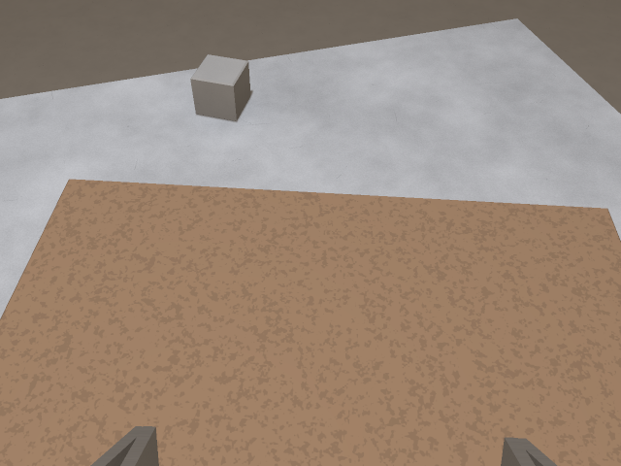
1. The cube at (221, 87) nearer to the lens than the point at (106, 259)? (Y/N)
N
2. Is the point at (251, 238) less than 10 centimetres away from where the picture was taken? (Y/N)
N
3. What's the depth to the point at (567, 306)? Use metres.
Roughly 0.165 metres from the viewpoint.
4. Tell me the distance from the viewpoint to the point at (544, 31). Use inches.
70.1 inches.
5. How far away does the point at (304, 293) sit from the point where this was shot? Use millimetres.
Its depth is about 166 millimetres.
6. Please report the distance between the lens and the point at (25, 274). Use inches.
The camera is 6.6 inches from the point at (25, 274).
